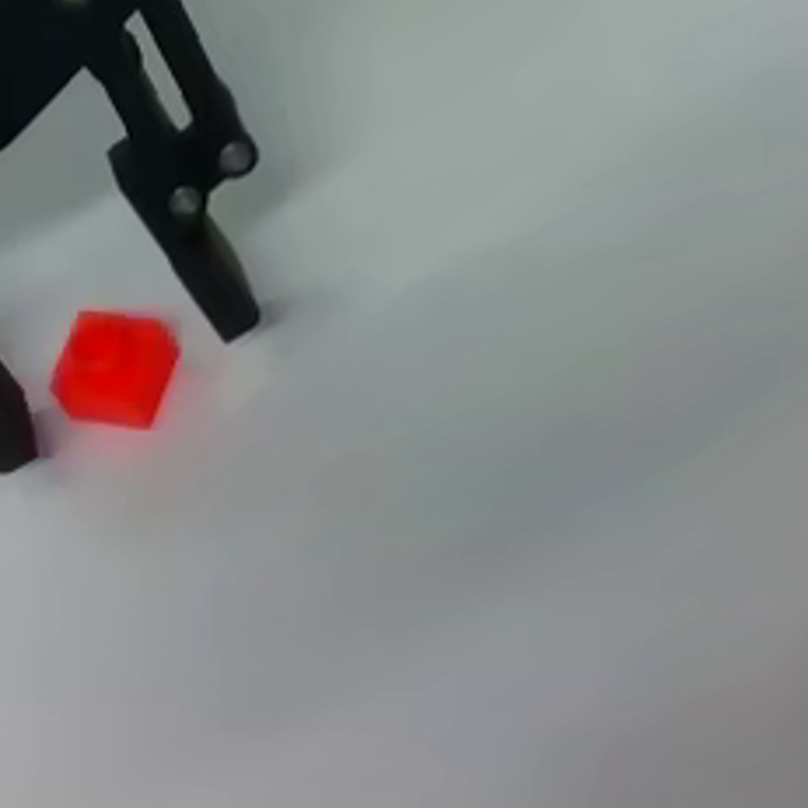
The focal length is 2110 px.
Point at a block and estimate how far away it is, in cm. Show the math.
Position in the image: (113, 369)
Endpoints: (58, 362), (173, 375)
Size in the image = √((173 − 58)² + (375 − 362)²) = 116 px
Real size ≈ 1.9 cm
Distance = focal length × real size / size in the image = 2110 × 1.9 / 116 = 34.6 cm
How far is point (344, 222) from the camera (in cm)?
35.2
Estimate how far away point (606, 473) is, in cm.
30.7
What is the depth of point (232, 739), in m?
0.303
